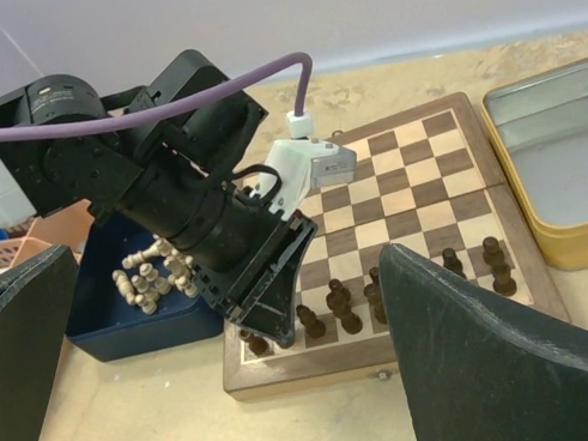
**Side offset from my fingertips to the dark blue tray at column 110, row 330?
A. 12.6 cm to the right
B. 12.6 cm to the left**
B. 12.6 cm to the left

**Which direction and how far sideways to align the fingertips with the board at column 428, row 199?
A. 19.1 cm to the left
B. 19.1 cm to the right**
B. 19.1 cm to the right

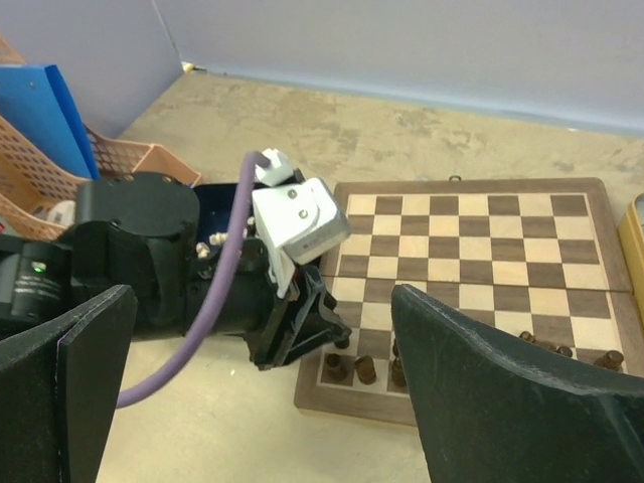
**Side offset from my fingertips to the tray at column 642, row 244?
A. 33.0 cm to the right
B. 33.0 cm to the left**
A. 33.0 cm to the right

